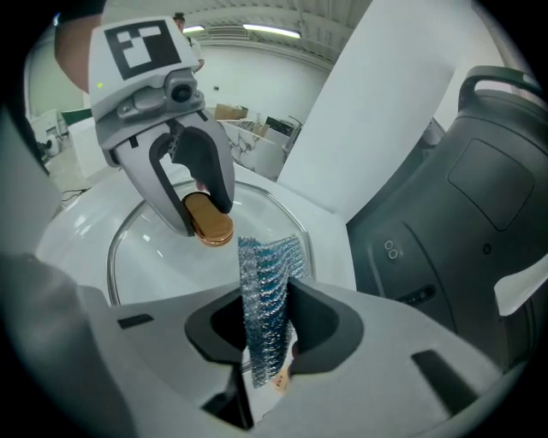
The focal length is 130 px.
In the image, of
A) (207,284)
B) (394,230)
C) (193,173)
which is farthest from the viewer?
(394,230)

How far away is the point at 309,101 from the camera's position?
8.954ft

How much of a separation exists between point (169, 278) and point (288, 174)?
12.96 inches

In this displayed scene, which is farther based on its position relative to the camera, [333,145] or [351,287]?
[333,145]

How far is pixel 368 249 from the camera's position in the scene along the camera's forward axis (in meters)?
0.305

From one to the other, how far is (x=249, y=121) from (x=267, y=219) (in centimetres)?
94.6

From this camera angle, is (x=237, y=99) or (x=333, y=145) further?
(x=237, y=99)

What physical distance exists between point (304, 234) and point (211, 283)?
0.588ft

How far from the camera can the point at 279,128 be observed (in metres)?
1.263

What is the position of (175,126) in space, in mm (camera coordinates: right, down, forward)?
(-97, -85, 89)

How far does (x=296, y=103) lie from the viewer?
284.4 centimetres

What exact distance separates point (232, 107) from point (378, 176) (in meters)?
4.098

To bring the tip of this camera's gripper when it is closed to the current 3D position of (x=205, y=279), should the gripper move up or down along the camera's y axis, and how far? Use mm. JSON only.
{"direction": "down", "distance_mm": 46}

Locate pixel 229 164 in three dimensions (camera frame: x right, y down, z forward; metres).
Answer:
(-0.051, -0.053, 0.126)

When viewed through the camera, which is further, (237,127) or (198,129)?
(237,127)

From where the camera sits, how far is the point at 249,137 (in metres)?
0.580

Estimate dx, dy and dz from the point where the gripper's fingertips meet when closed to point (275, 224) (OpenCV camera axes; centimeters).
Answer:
(0.4, -3.3, 14.6)

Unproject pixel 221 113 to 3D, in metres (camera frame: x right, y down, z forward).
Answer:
(-1.536, -2.799, 2.835)

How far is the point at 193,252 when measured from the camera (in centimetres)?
18.2

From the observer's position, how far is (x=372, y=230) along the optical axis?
1.055 ft

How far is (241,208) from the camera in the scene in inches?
10.29

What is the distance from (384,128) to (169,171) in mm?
478

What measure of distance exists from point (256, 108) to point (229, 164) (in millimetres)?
4431

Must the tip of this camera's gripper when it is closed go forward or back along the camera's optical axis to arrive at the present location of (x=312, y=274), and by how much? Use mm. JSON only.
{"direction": "forward", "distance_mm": 71}

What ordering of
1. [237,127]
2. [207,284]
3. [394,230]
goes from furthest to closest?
[237,127], [394,230], [207,284]

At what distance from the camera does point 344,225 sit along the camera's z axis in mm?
300

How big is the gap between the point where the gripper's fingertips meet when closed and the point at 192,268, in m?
0.143
